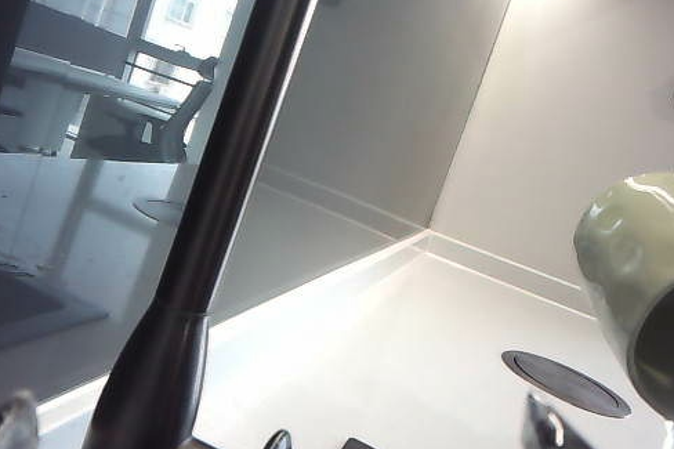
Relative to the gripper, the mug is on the right.
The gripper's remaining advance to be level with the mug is 16 centimetres.
